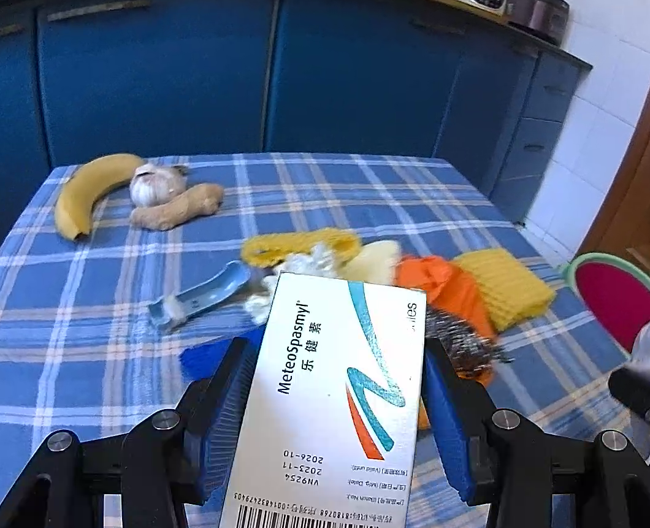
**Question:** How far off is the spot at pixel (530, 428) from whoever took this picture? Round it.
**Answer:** 0.07 meters

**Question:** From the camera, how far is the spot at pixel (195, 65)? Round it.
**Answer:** 0.50 meters

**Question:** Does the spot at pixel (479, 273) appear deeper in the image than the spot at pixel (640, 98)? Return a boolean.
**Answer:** false

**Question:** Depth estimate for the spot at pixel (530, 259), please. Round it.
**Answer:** 0.36 meters

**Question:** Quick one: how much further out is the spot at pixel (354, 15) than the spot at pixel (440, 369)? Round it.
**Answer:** 0.48 meters

